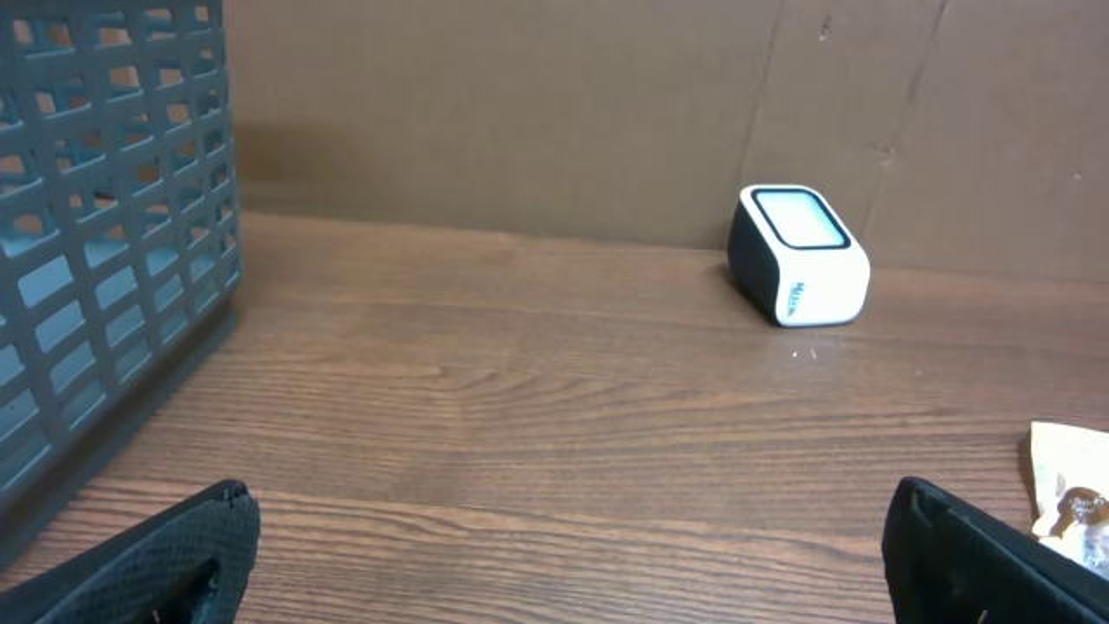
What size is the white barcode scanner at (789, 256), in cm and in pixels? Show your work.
True size ≈ 12.2 cm
Edges: (728, 256), (867, 256)
Apparent size = 867 - 728 = 139 px
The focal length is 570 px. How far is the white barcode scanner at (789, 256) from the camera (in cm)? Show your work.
Distance from the camera = focal length * true size / apparent size = 570 * 12.2 / 139 = 50.0 cm
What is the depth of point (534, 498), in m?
0.312
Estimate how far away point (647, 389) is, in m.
0.406
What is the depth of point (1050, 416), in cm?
41.0
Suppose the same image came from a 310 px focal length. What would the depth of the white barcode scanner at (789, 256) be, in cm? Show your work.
Distance from the camera = focal length * true size / apparent size = 310 * 12.2 / 139 = 27.2 cm
